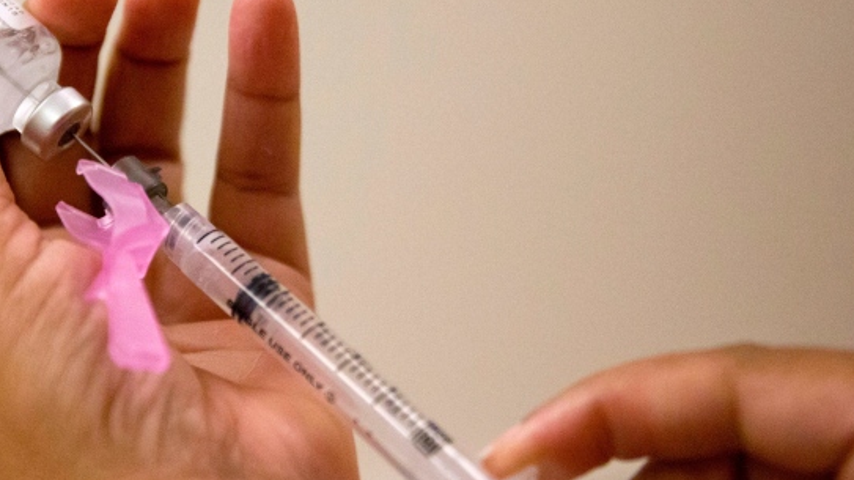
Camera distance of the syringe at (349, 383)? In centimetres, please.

21.3 centimetres.

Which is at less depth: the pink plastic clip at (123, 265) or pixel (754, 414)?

Pixel (754, 414).

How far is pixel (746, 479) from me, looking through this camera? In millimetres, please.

203 millimetres.

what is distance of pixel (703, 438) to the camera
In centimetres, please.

19.6 centimetres.

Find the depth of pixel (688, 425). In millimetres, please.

196 millimetres.

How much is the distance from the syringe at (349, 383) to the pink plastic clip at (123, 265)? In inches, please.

1.8 inches.

